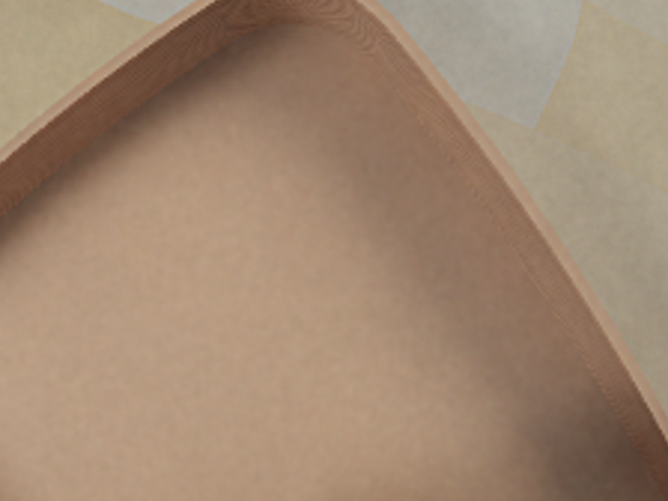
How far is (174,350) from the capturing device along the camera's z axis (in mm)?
152

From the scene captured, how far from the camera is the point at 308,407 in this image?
0.496ft

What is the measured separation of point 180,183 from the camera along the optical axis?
0.510ft

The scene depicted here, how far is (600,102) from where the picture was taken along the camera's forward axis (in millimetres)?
164

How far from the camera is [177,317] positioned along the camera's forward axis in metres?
0.152

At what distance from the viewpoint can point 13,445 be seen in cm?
14.8

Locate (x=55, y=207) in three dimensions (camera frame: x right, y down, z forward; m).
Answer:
(-0.069, -0.012, 0.154)

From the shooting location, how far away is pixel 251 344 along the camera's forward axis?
0.500 feet

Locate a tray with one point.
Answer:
[257,356]

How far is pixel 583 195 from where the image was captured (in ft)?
0.529
